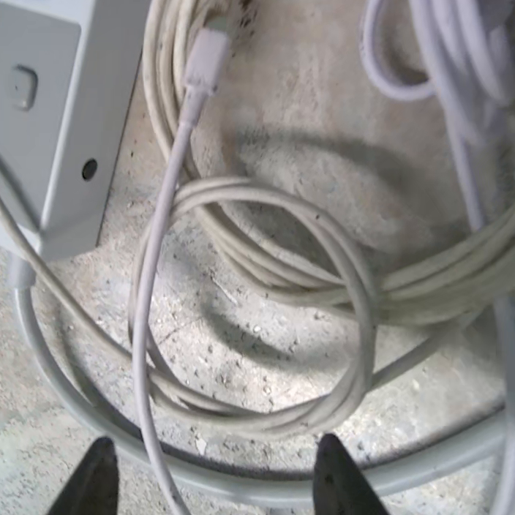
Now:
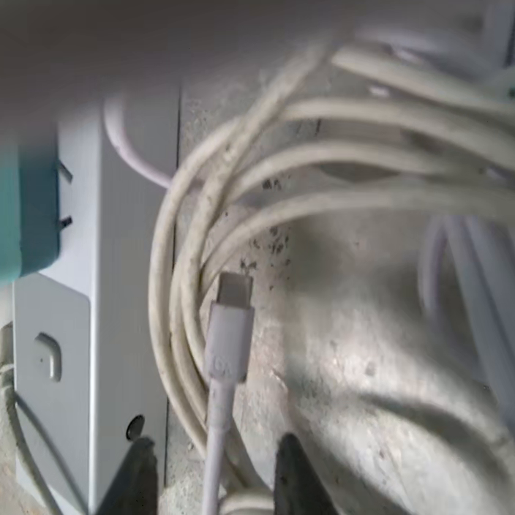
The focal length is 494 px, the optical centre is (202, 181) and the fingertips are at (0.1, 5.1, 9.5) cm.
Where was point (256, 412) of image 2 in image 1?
[204, 160]
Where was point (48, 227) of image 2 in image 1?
out of view
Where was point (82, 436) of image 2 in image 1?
[44, 166]
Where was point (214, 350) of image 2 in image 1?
[194, 64]
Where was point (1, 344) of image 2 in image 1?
out of view
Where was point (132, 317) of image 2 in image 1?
[110, 60]
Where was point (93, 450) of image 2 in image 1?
[53, 179]
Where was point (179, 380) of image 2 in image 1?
[158, 89]
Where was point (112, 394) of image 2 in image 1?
[78, 129]
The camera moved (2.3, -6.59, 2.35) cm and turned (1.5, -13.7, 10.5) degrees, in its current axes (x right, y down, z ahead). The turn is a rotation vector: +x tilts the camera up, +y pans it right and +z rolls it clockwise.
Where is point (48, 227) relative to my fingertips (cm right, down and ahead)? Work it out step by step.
Match in image 1: out of view, so can't triangulate
Estimated depth ~ 13.7 cm
Right of the camera = (x - centre x) * depth / focal length = (48 - 202) * 13.7 / 494 = -4.3 cm
Down from the camera = (y - centre y) * depth / focal length = (227 - 181) * 13.7 / 494 = 1.3 cm
Offset = (right, down, depth) - fingertips = (-4.3, 1.3, 13.7) - (0.1, 5.1, 9.5) = (-4.4, -3.8, 4.2) cm
Would closing now pinch that exact spot? no
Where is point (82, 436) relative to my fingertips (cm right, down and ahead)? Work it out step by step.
Match in image 1: (44, 166)
Lens distortion: small
Corrected for the turn = (44, 166) rotated by (-1.5, 13.7, -10.5) degrees = (168, 197)
Parallax in y = 197 - 436 = -239 px
Pixels from centre = 197 - 181 = 16 px
Depth = (focal length * move down - pixels from centre * move ahead) / parallax = (494 * (-6.59) - 16 * 2.35) / (-239) = (-3255.46 - 37.6) / (-239) = -3293.06 / (-239) = 13.8 cm
Right of the camera ~ -3.4 cm
Down from the camera ~ 6.7 cm
Offset = (right, down, depth) - fingertips = (-3.4, 6.7, 13.8) - (0.1, 5.1, 9.5) = (-3.5, 1.6, 4.3) cm
Would closing now pinch that exact spot? no
